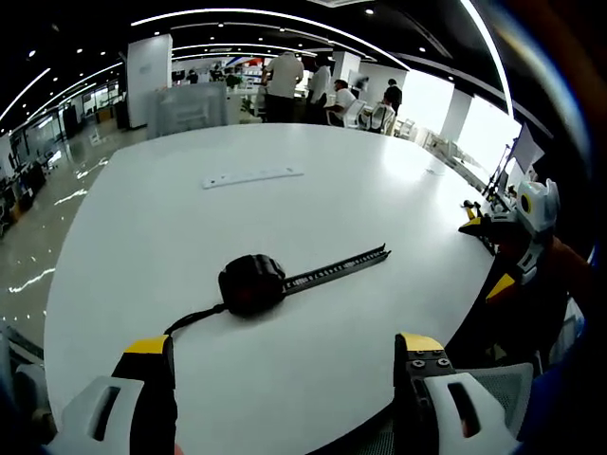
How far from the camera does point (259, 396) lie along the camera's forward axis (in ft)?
0.628

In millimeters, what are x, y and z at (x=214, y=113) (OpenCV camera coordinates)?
(-416, -680, 870)

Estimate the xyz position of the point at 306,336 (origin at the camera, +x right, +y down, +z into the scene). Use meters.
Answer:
(0.020, 0.133, 0.256)

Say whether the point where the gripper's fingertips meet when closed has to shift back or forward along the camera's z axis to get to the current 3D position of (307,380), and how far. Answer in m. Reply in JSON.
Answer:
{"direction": "forward", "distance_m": 0.097}

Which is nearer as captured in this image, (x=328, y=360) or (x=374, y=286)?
(x=328, y=360)

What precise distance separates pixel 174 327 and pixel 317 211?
1.172 feet

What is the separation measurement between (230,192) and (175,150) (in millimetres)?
409

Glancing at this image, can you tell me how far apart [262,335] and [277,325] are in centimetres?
2.6

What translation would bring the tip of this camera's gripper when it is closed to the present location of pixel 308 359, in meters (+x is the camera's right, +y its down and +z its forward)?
(0.018, 0.100, 0.118)

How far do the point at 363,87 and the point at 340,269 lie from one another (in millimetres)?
5304

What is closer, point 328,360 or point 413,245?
point 328,360

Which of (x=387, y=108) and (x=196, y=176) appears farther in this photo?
(x=387, y=108)

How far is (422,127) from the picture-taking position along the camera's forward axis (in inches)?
121.98

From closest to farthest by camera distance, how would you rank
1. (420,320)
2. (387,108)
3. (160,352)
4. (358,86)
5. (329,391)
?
(160,352) → (329,391) → (420,320) → (387,108) → (358,86)

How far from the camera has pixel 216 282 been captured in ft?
0.966

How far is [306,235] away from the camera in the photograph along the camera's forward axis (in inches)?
15.20

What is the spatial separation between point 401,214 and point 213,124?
1.004m

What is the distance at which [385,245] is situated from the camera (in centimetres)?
39.7

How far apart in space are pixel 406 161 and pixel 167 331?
1091mm

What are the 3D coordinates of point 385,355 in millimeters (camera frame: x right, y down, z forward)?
(138, 172, 240)

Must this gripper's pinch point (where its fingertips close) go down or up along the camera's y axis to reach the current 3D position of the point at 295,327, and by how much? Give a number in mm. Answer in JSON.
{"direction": "down", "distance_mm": 64}

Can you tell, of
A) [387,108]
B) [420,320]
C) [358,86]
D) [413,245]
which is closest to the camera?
[420,320]

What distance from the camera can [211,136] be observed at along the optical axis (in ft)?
2.369

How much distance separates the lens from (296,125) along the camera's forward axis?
93.1 cm

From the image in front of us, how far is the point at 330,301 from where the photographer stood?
0.297 m

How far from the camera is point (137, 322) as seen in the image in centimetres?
22.2

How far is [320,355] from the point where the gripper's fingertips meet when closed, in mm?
160
